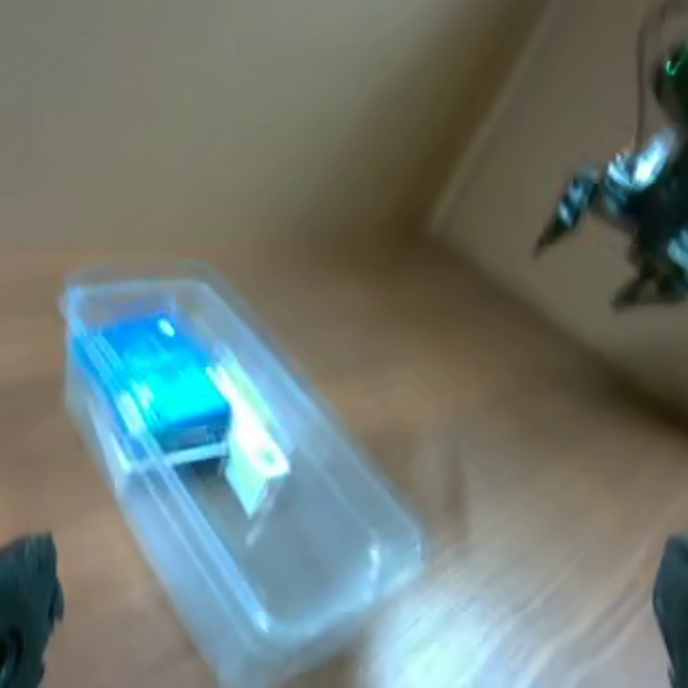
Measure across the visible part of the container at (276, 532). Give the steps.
True size ≈ 15.8 cm
Opposite edges: (124, 516), (312, 391)
Apparent size = √((312 - 124)² + (516 - 391)²) = 226 px
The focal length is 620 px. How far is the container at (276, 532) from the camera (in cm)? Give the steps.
Distance from the camera = focal length · true size / apparent size = 620 · 15.8 / 226 = 43.3 cm
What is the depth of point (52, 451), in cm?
46.0
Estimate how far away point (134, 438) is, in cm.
41.0
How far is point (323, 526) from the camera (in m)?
0.497
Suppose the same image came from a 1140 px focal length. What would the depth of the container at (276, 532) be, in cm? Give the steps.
Distance from the camera = focal length · true size / apparent size = 1140 · 15.8 / 226 = 79.7 cm
